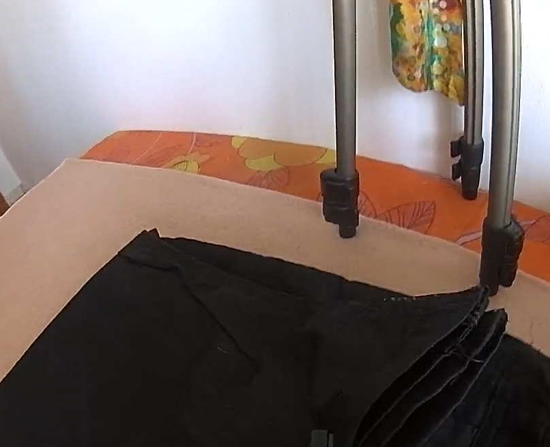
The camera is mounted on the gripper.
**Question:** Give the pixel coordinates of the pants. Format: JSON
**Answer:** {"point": [136, 398]}

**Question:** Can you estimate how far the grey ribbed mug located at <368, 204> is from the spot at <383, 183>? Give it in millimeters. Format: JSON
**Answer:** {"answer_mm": null}

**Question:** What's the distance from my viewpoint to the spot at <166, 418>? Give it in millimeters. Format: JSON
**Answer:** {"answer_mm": 183}

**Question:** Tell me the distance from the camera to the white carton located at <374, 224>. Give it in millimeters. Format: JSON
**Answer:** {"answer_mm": null}

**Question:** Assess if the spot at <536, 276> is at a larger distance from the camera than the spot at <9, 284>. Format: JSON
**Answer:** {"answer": false}

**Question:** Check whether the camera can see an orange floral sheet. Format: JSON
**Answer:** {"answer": true}

